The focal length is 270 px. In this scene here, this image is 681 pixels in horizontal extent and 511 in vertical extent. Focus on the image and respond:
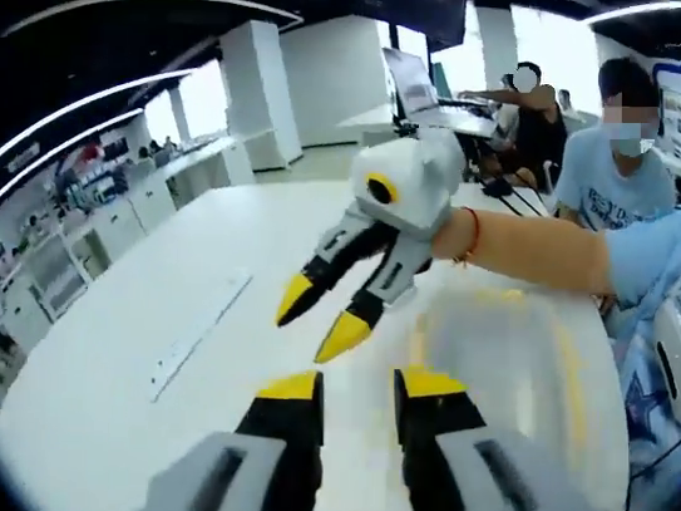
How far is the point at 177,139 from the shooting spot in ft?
15.62

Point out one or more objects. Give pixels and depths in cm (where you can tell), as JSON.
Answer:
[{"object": "clear storage box", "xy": [512, 374]}, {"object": "white table", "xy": [136, 399]}, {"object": "red wristband", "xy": [474, 232], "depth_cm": 24.0}, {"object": "yellow latch", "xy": [571, 381]}]

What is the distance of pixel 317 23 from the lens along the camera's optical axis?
3.21 metres

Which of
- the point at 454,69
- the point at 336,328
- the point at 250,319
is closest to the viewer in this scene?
the point at 336,328

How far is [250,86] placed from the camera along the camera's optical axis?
3290 millimetres

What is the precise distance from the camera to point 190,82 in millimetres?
4053

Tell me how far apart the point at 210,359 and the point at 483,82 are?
483.6 cm

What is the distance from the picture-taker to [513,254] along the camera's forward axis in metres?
0.24

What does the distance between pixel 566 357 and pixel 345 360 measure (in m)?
0.27

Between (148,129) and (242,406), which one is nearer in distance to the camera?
(242,406)

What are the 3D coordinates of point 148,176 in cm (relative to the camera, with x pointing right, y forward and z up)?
(-247.4, 262.3, 97.5)

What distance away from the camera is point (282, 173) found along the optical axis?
11.667 ft

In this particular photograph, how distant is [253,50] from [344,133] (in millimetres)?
2143

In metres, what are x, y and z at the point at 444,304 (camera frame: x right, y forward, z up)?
(0.137, 0.328, -0.066)

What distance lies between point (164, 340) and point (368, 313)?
35.6 cm

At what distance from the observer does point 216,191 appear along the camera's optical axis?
987 mm

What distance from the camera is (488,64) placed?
2970 mm

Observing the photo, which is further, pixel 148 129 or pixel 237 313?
pixel 148 129
